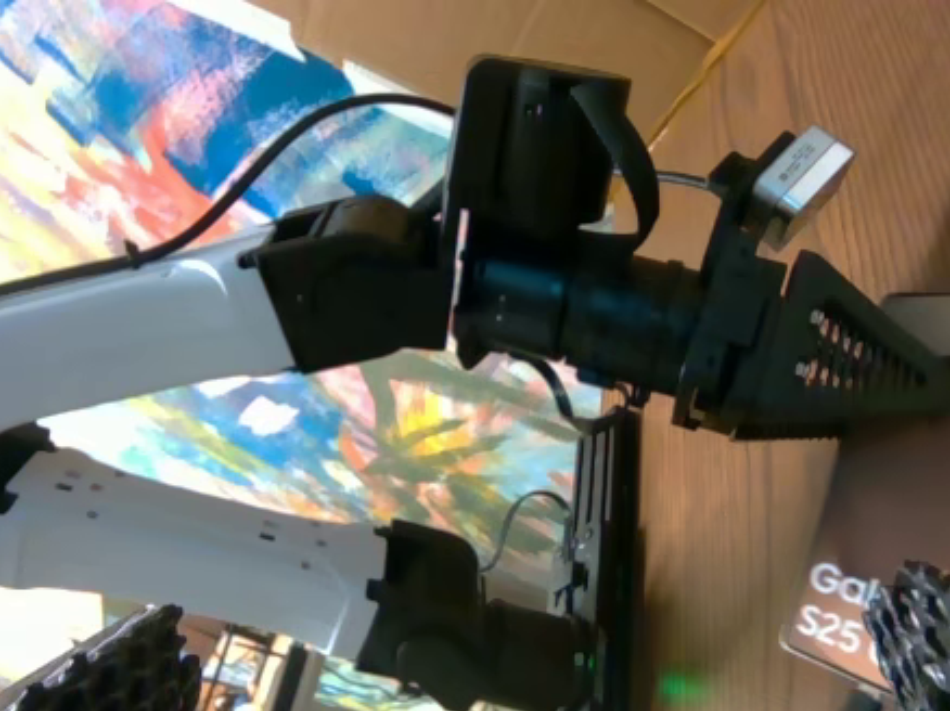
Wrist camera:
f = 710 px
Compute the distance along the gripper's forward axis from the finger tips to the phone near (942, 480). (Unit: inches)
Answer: 6.3
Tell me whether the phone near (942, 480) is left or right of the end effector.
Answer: right
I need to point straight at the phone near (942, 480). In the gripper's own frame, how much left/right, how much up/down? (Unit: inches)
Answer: right 6.6, down 2.9
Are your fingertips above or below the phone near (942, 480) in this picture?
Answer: below
